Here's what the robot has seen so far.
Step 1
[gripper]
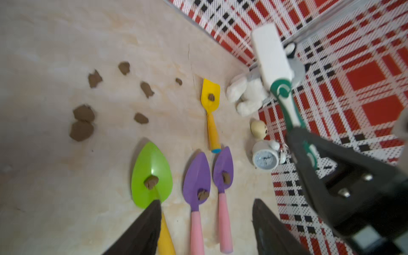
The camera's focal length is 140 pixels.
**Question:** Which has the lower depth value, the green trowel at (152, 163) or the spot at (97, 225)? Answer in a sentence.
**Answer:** The spot at (97, 225) is closer to the camera.

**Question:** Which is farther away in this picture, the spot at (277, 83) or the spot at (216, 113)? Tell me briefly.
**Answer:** The spot at (216, 113), by depth.

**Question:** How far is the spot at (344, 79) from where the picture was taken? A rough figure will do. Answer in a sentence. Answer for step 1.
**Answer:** The depth is 49 centimetres.

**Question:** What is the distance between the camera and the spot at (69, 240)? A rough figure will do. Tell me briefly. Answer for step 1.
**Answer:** Estimated at 17 centimetres.

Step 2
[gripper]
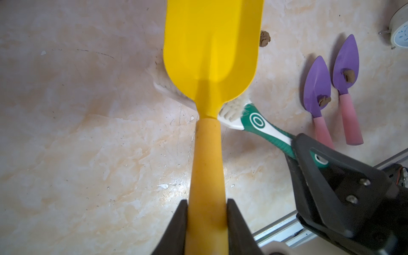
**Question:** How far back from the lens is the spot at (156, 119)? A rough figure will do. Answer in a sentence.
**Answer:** I'd estimate 24 centimetres.

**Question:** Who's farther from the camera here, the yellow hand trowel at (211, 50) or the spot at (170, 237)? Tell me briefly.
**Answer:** The yellow hand trowel at (211, 50).

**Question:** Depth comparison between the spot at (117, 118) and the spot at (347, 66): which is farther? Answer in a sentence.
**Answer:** My answer is the spot at (347, 66).

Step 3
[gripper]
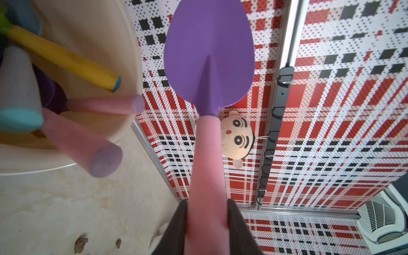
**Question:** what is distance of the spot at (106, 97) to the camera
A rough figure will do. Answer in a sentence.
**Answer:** It's about 19 centimetres away.

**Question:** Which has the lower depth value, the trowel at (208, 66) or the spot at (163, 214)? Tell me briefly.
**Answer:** Going with the trowel at (208, 66).

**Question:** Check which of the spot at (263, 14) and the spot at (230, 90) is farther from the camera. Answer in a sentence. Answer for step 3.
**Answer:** The spot at (263, 14) is farther.

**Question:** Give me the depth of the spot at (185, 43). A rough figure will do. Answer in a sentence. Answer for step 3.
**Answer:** The depth is 12 centimetres.

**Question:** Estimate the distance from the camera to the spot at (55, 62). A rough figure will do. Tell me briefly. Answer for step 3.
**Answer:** Estimated at 16 centimetres.

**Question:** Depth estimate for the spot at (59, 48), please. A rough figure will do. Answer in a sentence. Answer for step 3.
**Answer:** It's about 16 centimetres away.

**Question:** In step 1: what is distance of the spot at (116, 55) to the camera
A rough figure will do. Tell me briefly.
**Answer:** Depth: 28 centimetres.

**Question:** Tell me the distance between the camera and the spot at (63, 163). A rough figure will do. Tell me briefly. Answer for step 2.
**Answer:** 21 centimetres or so.

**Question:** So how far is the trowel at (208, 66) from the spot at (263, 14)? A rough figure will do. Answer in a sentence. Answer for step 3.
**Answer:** It comes to 25 centimetres.

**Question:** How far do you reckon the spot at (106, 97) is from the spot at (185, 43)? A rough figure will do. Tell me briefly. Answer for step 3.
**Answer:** roughly 14 centimetres

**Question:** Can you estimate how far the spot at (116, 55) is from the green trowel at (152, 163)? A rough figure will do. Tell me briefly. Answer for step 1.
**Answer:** About 21 centimetres apart.

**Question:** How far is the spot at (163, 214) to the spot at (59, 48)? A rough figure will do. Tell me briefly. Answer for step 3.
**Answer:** 68 centimetres or so.

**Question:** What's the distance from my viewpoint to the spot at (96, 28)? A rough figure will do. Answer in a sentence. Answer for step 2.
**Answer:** It's 21 centimetres away.

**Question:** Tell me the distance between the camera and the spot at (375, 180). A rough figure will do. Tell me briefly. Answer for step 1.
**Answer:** About 11 centimetres from the camera.

